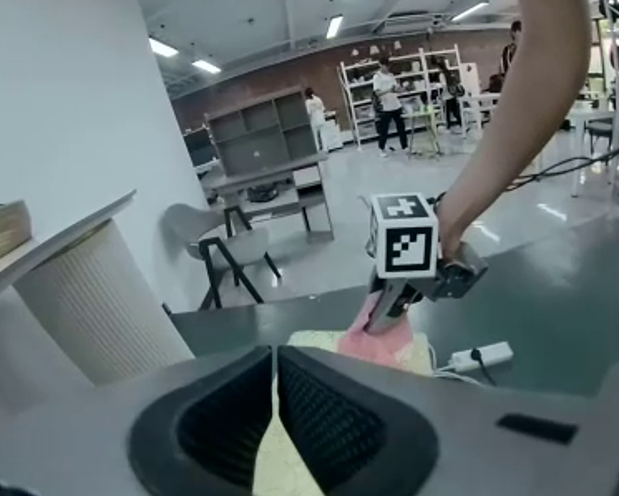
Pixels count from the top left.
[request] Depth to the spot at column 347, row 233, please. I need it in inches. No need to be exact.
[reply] 88
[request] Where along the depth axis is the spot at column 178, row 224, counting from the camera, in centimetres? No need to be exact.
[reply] 130
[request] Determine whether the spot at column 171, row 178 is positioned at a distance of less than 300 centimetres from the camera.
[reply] Yes.
